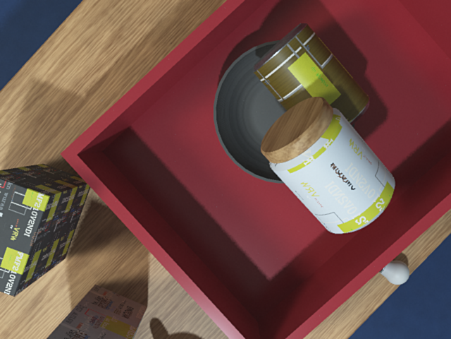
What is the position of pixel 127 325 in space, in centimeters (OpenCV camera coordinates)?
(-10.4, 16.6, 63.7)

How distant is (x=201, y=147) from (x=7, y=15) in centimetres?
98.0

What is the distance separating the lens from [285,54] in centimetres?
58.7

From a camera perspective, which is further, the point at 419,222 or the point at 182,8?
the point at 182,8

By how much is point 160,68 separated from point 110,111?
0.212 feet

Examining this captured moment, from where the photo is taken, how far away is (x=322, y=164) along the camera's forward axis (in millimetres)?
533

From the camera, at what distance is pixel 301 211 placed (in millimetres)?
709

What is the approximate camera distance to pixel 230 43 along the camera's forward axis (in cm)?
69.8

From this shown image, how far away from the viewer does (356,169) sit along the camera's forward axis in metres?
0.543

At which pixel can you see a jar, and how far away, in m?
(328, 166), 0.534 m

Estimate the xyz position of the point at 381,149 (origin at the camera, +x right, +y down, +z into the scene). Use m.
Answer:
(0.185, -0.024, 0.704)

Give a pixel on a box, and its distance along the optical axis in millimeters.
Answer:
[36,222], 543 millimeters

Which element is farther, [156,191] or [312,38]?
[156,191]

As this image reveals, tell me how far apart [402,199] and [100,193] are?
0.344 metres

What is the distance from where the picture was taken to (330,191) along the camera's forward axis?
0.546 meters

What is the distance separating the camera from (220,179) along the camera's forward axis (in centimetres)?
70.8

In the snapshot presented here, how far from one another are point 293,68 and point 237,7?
81mm

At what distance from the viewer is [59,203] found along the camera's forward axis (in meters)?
0.588

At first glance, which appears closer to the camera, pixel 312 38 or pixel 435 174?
pixel 312 38
